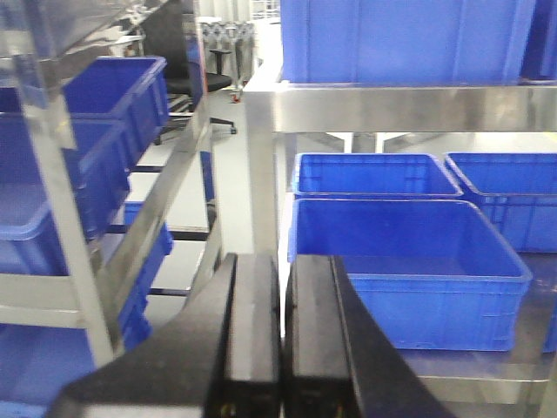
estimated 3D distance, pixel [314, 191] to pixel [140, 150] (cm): 56.5
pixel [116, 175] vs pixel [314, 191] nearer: pixel [116, 175]
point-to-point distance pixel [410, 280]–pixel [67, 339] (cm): 83.9
